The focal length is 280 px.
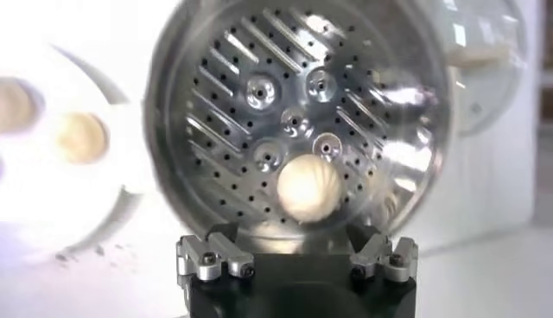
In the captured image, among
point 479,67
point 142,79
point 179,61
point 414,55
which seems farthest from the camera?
point 479,67

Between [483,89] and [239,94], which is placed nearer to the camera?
[239,94]

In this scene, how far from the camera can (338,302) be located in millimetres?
125

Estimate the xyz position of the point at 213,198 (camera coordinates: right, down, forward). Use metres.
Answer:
(-0.082, 0.047, 0.353)

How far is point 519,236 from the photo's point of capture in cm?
48.7

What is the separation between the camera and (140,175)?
0.454 m

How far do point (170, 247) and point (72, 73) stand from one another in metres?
0.316

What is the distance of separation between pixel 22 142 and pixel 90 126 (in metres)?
0.101

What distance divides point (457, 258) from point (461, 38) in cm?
42.6

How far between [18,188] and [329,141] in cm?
46.9

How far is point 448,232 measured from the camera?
21.89 inches

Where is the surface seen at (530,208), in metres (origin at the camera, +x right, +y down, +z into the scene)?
(0.489, 0.094, 0.547)

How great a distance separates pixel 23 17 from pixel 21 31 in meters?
0.020

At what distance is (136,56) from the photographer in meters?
0.439

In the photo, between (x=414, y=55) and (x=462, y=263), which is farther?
(x=462, y=263)

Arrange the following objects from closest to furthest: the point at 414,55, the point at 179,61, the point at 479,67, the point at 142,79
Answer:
the point at 179,61 < the point at 414,55 < the point at 142,79 < the point at 479,67

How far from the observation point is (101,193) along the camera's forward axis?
450 mm

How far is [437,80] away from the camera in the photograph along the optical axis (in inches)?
13.73

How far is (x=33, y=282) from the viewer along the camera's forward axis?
1.467ft

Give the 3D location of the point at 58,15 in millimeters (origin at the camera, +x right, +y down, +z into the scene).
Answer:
(-322, -210, 409)

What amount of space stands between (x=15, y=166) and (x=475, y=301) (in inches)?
27.48

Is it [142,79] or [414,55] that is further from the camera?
[142,79]

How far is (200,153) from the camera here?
34.3cm
